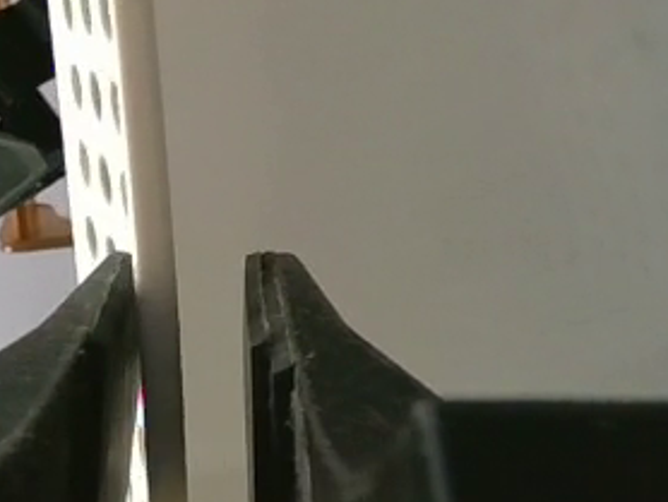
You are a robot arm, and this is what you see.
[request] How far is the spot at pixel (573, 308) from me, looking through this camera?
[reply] 270 mm
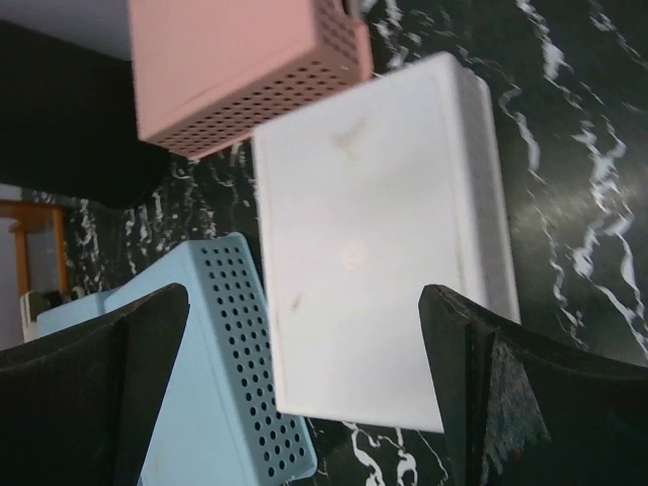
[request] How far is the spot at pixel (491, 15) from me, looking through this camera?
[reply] 341 mm
